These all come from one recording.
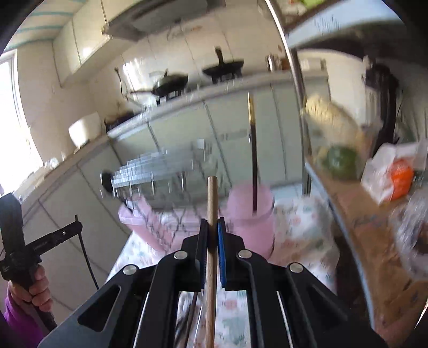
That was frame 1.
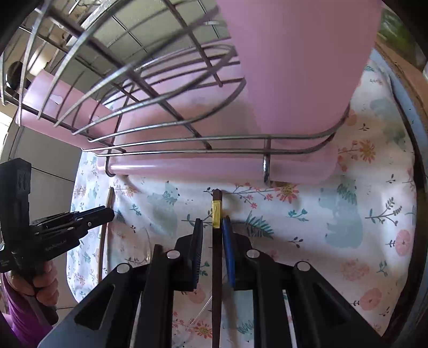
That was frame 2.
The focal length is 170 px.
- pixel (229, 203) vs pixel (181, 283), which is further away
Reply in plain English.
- Pixel (229, 203), it's more distant.
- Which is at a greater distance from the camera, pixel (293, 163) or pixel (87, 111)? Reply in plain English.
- That would be pixel (87, 111).
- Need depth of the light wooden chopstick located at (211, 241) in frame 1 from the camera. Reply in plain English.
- It's about 114 millimeters away.
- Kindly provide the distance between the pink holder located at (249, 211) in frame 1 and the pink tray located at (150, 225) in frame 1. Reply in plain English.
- My estimate is 190 millimeters.
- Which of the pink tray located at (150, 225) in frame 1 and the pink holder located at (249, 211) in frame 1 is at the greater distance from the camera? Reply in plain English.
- It's the pink tray.
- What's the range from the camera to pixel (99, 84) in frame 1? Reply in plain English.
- 1263 millimeters or so.
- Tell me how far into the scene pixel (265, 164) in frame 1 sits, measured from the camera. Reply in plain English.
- About 1042 millimeters from the camera.
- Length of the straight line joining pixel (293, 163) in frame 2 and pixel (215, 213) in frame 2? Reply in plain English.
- Close to 69 millimeters.
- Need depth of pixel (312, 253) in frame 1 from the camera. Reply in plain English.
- Close to 243 millimeters.
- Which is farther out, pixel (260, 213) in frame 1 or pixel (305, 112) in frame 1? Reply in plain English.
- The farther one is pixel (305, 112) in frame 1.
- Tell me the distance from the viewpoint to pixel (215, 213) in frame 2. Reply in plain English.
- Approximately 126 millimeters.
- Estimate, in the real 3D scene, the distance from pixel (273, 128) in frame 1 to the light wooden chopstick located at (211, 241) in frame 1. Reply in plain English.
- About 934 millimeters, straight-line.
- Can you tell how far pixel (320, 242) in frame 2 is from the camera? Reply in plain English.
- 98 millimeters from the camera.
